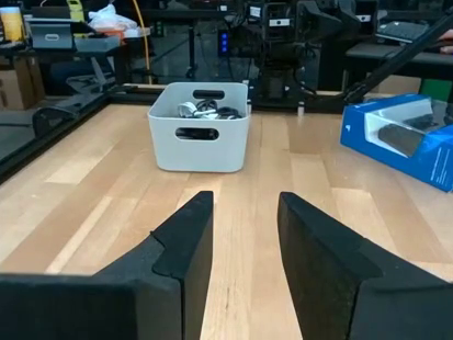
Q: The box near column 448, row 143, relative to the gripper: left side or right side?
a. left
b. right
A: b
Q: Along the approach direction, how far is the box near column 448, row 143 past the fingertips?
a. 12.5 inches
b. 6.5 inches
A: a
